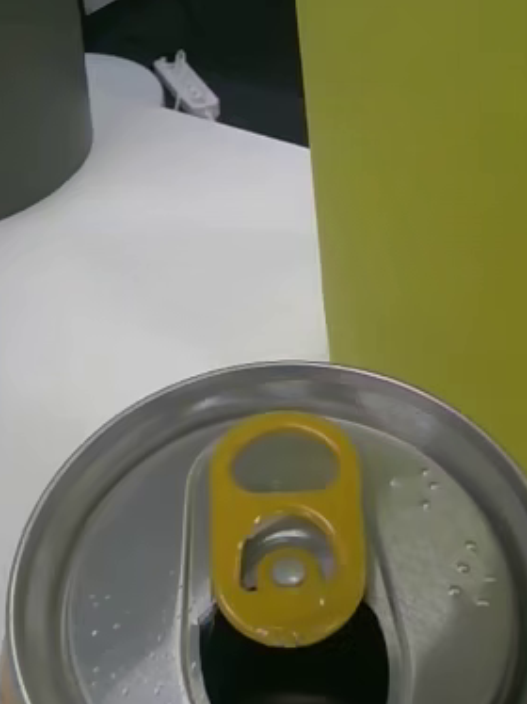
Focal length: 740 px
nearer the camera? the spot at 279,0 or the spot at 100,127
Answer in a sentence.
The spot at 100,127 sits closer.
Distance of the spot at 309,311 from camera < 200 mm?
No.
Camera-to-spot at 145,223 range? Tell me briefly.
Roughly 341 mm from the viewpoint.
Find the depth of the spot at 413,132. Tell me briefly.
139 mm from the camera.
